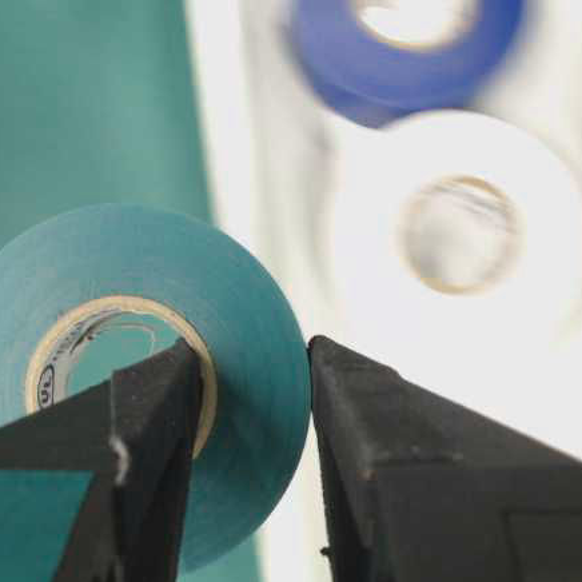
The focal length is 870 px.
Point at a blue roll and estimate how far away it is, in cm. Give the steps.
Pixel: (375, 79)
Opposite edges: (302, 63), (498, 63)
Size in the image = 498 - 302 = 196 px
Real size: about 6.0 cm
Depth = focal length * real size / size in the image = 870 * 6.0 / 196 = 26.6 cm
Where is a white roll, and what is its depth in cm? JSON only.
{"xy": [459, 230], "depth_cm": 27.0}
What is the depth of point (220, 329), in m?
0.16
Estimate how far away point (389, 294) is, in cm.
25.1
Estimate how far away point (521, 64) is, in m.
0.29
